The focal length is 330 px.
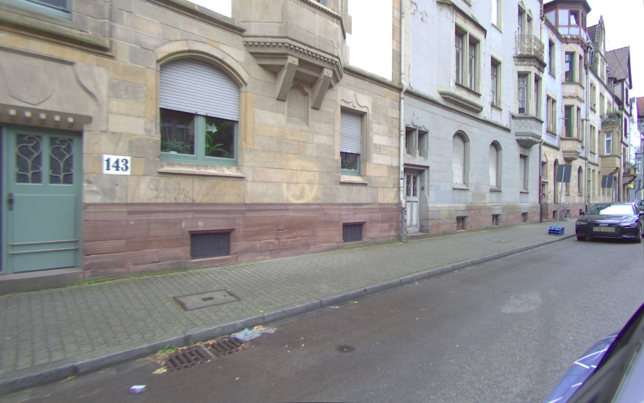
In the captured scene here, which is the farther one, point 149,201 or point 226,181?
point 226,181

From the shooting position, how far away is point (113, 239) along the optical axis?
5.34 m

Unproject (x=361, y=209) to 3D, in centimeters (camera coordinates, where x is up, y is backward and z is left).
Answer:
(-32, -921, -122)

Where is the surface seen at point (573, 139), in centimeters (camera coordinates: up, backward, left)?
(375, -2251, -1727)

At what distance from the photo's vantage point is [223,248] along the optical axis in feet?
21.7

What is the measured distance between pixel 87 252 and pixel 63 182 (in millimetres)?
1131

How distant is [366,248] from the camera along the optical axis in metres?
9.02

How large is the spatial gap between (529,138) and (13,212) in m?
19.7

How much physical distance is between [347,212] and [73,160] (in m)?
5.93

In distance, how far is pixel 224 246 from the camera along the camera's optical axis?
6750 mm

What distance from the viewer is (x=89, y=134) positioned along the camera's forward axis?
17.2 feet

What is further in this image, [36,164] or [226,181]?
[226,181]

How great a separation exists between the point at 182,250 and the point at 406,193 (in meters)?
8.43

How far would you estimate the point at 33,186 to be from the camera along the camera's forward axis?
4982 millimetres

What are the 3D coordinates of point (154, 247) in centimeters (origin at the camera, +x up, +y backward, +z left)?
(-82, -574, 281)

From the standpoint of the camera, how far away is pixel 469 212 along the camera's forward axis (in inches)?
525

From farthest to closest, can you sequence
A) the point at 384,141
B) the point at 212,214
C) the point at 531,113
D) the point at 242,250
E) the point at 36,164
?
the point at 531,113, the point at 384,141, the point at 242,250, the point at 212,214, the point at 36,164

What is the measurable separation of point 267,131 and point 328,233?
9.37 ft

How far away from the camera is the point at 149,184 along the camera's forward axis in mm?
5727

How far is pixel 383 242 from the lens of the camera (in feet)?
32.1

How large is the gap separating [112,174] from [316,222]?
4.39 metres

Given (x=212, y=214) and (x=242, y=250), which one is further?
(x=242, y=250)

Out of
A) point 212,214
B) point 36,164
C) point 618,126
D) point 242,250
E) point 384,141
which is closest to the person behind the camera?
point 36,164
